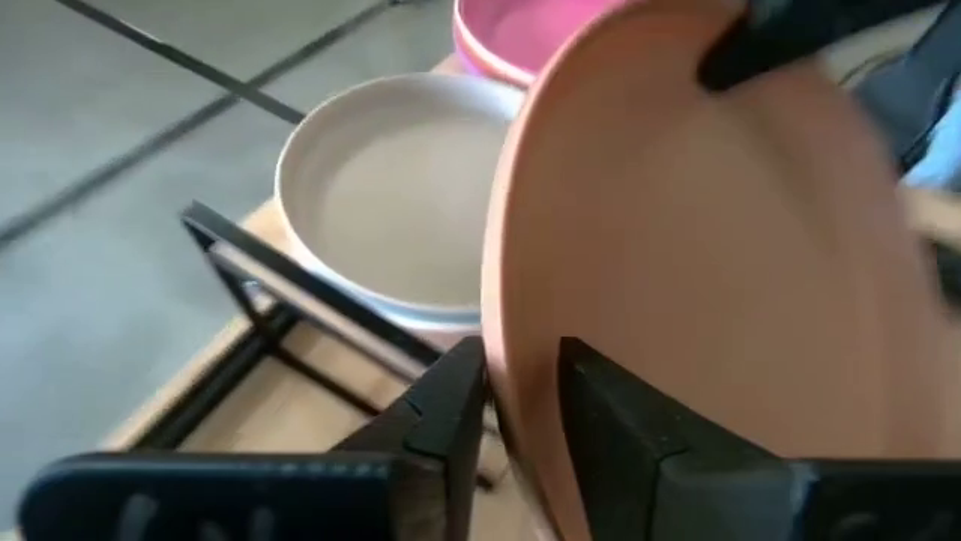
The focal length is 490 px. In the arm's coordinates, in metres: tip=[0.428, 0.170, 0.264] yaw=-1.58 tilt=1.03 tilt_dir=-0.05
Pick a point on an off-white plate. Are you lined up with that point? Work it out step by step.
Off-white plate: pixel (388, 157)
Where the gripper would land if lowered straight down: (528, 359)
Gap right in the picture ≈ -0.067 m
Gap up in the picture ≈ 0.206 m
Picture right, in the arm's axes = (cos(yaw), sin(yaw)) = (cos(-1.58), sin(-1.58)) = (-0.009, -1.000)
Picture up, in the arm's axes = (-sin(yaw), cos(yaw)) = (1.000, -0.009)
Move = gap right × picture right + gap up × picture up = -0.067 × (-0.009, -1.000) + 0.206 × (1.000, -0.009) = (0.207, 0.065) m
Target = tip + move = (0.428, 0.170) + (0.207, 0.065) = (0.635, 0.235) m
Length of the move = √(0.207² + 0.065²) = 0.217 m
Lined up (within 0.02 m)? 0.217 ≥ 0.02, so no
